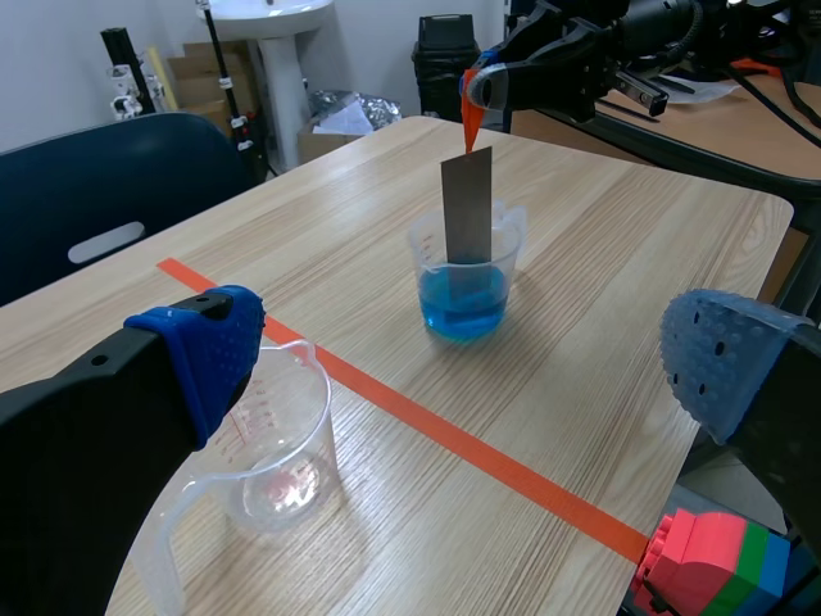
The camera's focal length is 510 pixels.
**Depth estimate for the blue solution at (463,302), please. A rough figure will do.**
41 centimeters

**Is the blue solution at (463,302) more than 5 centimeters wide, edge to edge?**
Yes

